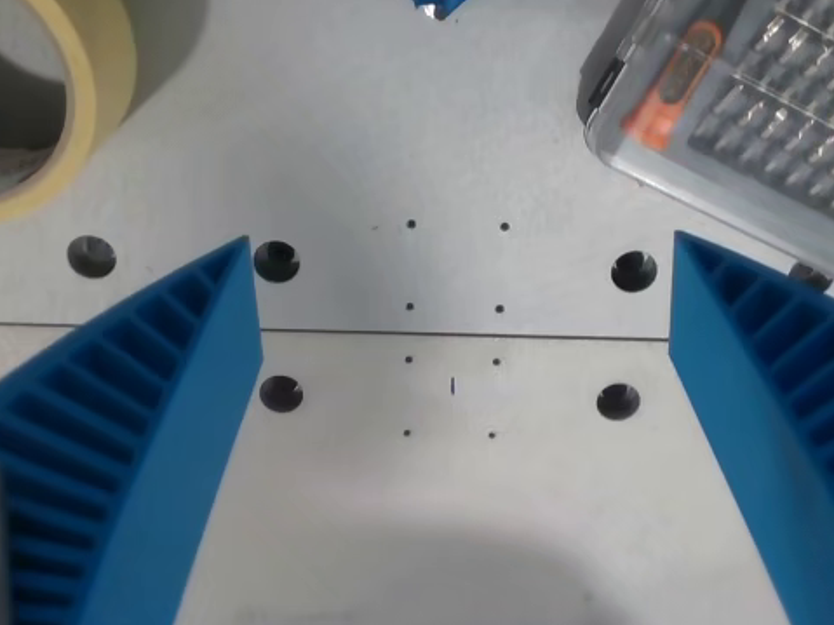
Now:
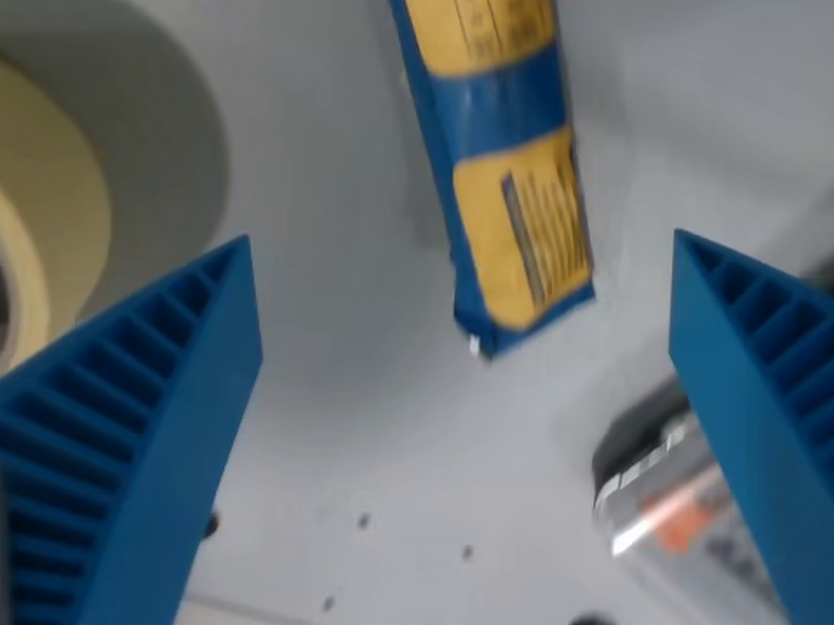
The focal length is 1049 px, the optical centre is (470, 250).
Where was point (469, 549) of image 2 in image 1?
[504, 222]
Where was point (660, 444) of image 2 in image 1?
[622, 65]
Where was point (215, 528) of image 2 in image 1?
[295, 268]
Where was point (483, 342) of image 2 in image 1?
[435, 6]
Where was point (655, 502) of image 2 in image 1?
[633, 117]
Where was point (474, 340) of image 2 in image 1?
[428, 8]
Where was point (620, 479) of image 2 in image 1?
[600, 108]
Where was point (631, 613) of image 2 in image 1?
[660, 242]
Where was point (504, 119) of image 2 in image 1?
out of view
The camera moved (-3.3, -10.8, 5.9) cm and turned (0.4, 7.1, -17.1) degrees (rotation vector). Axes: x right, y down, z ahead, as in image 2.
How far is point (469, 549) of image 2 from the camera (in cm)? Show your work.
Match in image 1: (504, 222)
Lens distortion: small
Without the rotation = (504, 222) rotated by (-0.4, -7.1, 17.1) degrees = (381, 221)
Shift in y = 221 - 549 = -328 px
Pixels from centre = 221 - 250 = -29 px
Depth = (focal length × move down - pixels from centre × move ahead) / shift = (1049 × (-10.8) - (-29) × 5.9) / (-328) = (-11329.2 - (-171.1)) / (-328) = -11158.1 / (-328) = 34.0 cm
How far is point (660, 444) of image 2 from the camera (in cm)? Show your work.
Match in image 1: (622, 65)
Lens distortion: small
Without the rotation = (622, 65) rotated by (-0.4, -7.1, 17.1) degrees = (539, 108)
Shift in y = 108 - 444 = -336 px
Pixels from centre = 108 - 250 = -142 px
Depth = (focal length × move down - pixels from centre × move ahead) / shift = (1049 × (-10.8) - (-142) × 5.9) / (-336) = (-11329.2 - (-837.8)) / (-336) = -10491.4 / (-336) = 31.2 cm
